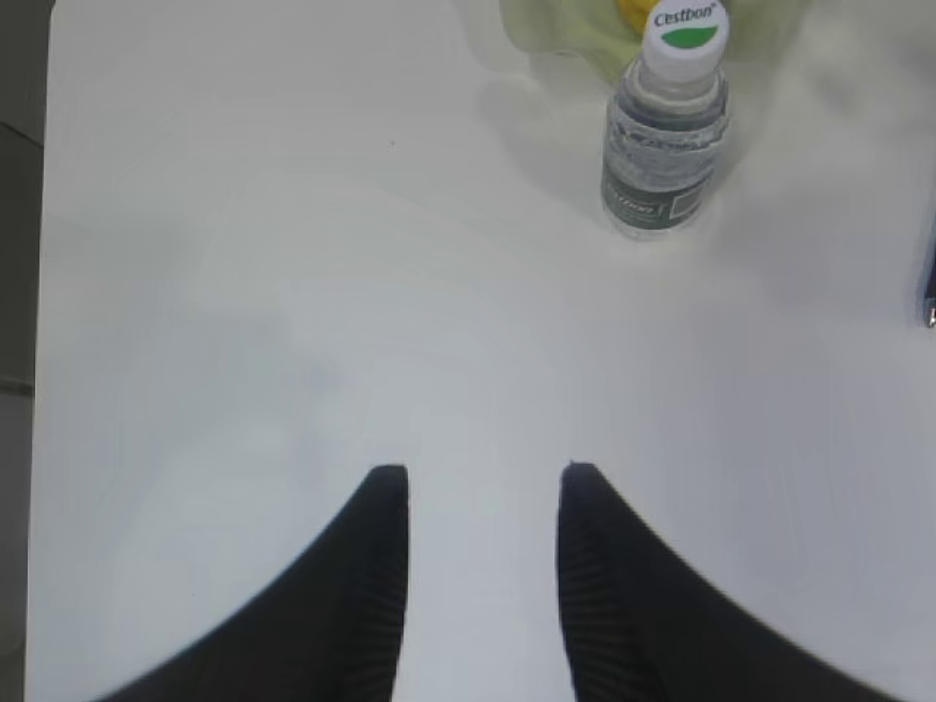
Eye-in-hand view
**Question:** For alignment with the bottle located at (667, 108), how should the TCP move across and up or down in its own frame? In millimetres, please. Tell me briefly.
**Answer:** It's 83 mm to the right and 49 mm up.

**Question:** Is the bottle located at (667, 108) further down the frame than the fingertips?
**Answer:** No.

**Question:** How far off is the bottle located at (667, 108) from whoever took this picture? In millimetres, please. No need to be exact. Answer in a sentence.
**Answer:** The distance from the camera to the bottle located at (667, 108) is 313 mm.

